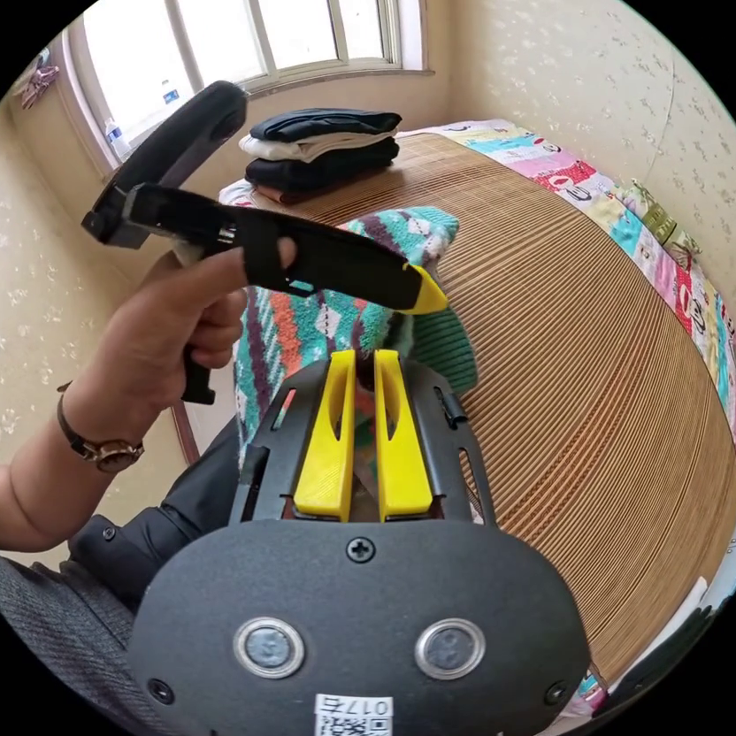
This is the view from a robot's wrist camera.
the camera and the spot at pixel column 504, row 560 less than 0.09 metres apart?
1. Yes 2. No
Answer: 1. Yes
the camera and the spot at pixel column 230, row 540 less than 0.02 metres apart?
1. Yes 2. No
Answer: 2. No
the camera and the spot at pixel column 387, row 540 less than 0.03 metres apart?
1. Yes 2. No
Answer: 2. No
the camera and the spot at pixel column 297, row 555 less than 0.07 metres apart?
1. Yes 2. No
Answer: 1. Yes
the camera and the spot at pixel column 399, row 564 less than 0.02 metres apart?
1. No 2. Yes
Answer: 1. No
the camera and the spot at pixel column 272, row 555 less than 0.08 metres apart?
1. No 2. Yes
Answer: 2. Yes
